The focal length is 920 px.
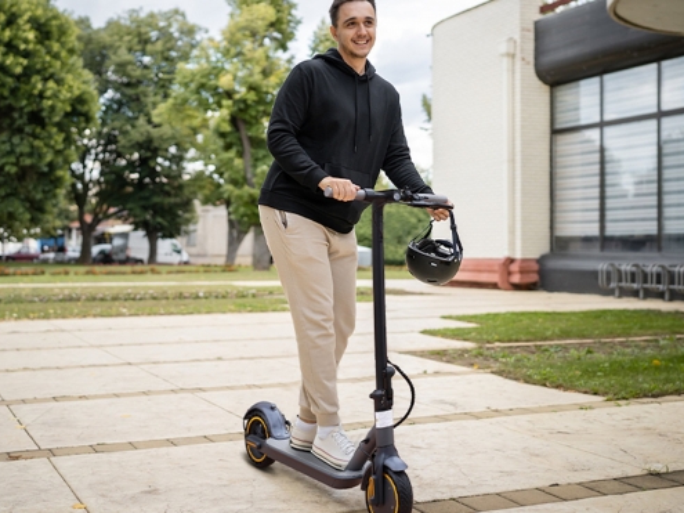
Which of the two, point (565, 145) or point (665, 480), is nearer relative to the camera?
point (665, 480)

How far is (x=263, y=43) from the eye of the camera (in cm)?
3664

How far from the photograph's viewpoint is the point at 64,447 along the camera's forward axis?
4564 mm

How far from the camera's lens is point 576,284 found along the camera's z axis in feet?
59.1

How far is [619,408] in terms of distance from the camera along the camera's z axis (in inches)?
222

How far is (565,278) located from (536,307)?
3.98 metres

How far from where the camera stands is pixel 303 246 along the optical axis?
3714 mm

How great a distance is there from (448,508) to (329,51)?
74.7 inches

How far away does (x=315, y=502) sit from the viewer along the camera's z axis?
3.66 metres

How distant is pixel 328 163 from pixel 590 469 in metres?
1.81

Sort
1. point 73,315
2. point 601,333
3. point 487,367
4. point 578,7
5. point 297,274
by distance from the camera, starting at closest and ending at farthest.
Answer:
point 297,274 < point 487,367 < point 601,333 < point 73,315 < point 578,7

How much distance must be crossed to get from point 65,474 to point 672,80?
14608 mm

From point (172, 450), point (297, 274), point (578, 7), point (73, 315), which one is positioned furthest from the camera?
point (578, 7)

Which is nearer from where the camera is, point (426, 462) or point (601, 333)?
point (426, 462)

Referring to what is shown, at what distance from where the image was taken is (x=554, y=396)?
6168 millimetres

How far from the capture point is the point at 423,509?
3.53 metres

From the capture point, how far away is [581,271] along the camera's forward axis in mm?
17872

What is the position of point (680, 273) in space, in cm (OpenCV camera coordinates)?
(562, 28, 1555)

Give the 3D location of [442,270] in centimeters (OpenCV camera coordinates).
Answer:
(38, 5, 354)

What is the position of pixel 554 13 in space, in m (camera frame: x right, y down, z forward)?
(4.38, -5.02, 19.21)

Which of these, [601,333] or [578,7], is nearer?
[601,333]

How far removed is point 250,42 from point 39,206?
33.8 ft

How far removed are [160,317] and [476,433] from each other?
27.9 ft
